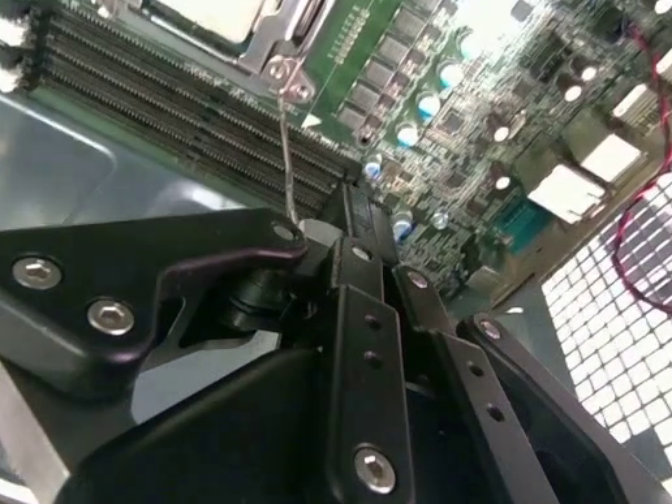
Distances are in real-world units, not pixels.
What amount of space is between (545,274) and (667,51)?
0.089 metres

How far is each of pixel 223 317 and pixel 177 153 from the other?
0.141m

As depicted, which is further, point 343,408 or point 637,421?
point 637,421

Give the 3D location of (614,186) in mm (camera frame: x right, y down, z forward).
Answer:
(102, -24, 191)

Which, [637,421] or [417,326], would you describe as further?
[637,421]

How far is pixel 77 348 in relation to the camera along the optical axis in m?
0.066

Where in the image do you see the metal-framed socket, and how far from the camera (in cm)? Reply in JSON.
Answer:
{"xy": [298, 11], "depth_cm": 18.5}

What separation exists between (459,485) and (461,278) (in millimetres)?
180

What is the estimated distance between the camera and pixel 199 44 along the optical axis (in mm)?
195

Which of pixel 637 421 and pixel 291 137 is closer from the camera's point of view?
pixel 637 421

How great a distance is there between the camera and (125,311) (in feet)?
0.241

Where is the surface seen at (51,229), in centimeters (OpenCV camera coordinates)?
(-4.5, -0.3, 7.9)

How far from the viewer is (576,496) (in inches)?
3.77

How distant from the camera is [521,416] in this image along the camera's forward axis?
10.8 centimetres

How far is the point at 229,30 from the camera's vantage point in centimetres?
18.9

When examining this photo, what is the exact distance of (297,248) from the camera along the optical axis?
0.115 m

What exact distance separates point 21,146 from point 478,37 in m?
0.184

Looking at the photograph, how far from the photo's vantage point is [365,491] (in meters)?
0.062

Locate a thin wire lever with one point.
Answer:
(288, 177)
